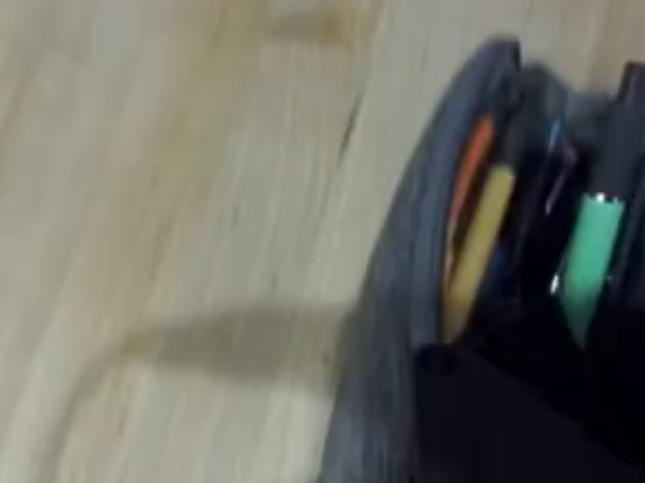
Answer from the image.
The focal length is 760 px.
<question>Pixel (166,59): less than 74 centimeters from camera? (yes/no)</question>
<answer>Yes</answer>
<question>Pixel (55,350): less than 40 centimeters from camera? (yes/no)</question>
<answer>Yes</answer>
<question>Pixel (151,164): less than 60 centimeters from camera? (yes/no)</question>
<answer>Yes</answer>
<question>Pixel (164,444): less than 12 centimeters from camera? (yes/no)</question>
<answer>No</answer>
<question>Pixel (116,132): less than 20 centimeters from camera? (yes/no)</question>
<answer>No</answer>
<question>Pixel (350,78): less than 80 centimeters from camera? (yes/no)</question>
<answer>Yes</answer>
